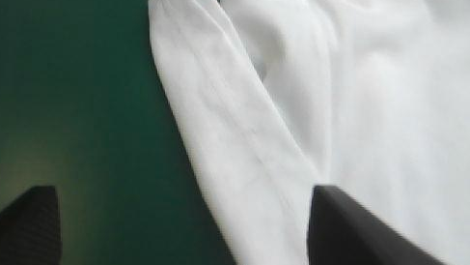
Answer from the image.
Question: Quick one: fingertip distance to the T-shirt at (x=216, y=127)? Answer in centimetres.
Answer: I'd put it at 14.0 centimetres.

